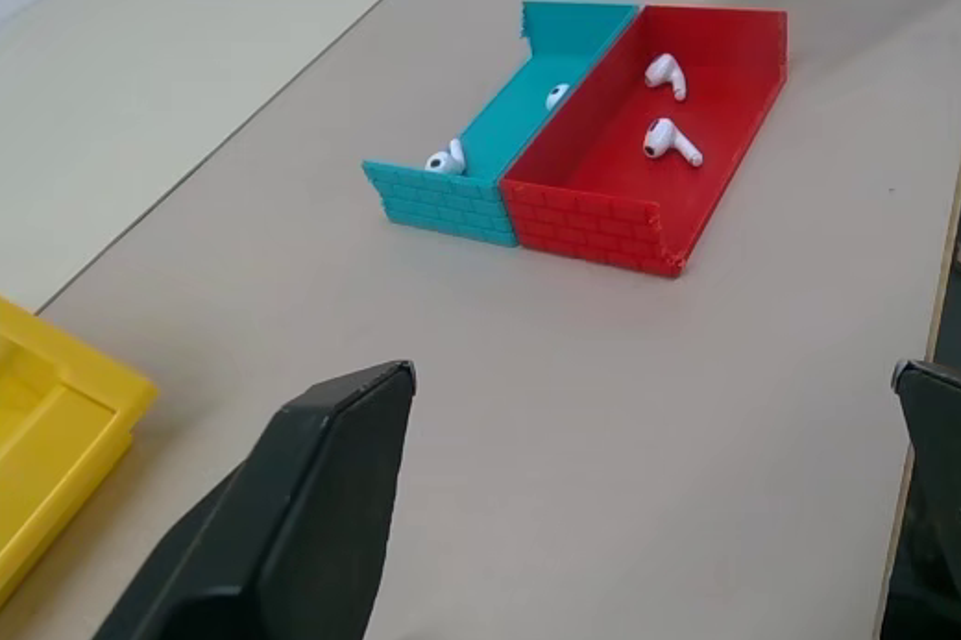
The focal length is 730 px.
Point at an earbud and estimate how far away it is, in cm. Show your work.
Location: (662, 135)
Endpoints: (645, 135), (694, 144)
Size in the image = √((694 - 645)² + (144 - 135)²) = 50 px
Physical size ≈ 2.2 cm
Distance = focal length × physical size / size in the image = 730 × 2.2 / 50 = 32.1 cm
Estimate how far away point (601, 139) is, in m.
0.34
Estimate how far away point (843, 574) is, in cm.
19.7
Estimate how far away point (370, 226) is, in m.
0.33
